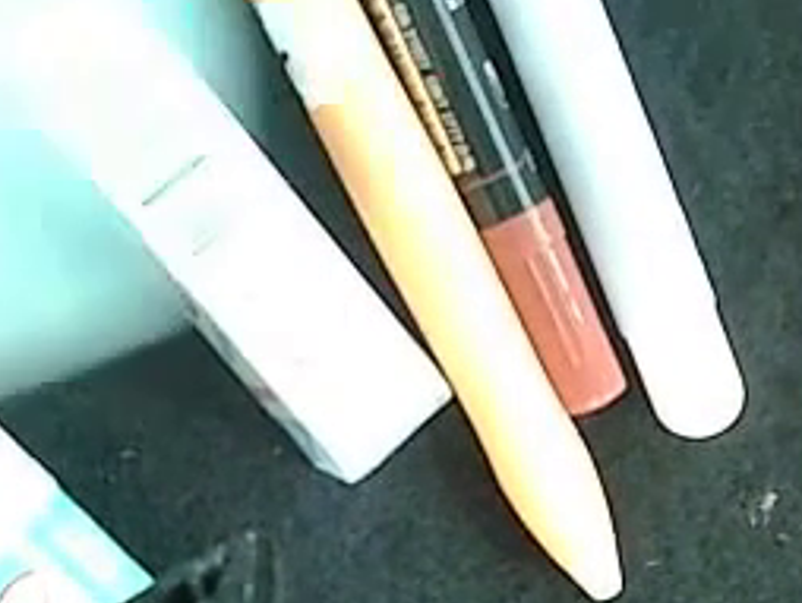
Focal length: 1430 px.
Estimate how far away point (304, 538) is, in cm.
18.0
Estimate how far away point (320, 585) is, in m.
0.180
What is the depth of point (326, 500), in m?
0.180
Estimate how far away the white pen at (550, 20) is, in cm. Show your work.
Actual size ≈ 1.2 cm
Endpoints: (506, 38), (600, 2)
Apparent size = sqrt((600 - 506)^2 + (38 - 2)^2) = 101 px
Depth = focal length * actual size / apparent size = 1430 * 1.2 / 101 = 17.0 cm
